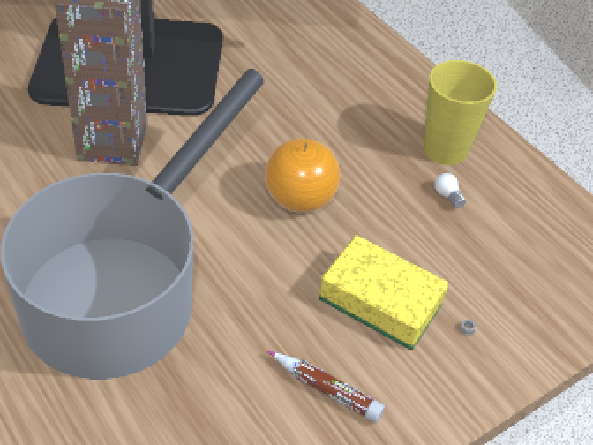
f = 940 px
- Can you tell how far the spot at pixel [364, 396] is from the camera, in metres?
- around 0.832 meters
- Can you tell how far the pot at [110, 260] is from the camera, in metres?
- around 0.925 meters
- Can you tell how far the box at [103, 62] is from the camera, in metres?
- around 0.909 meters
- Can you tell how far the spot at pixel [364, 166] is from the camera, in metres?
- around 1.042 meters
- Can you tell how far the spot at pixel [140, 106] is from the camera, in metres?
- around 0.999 meters
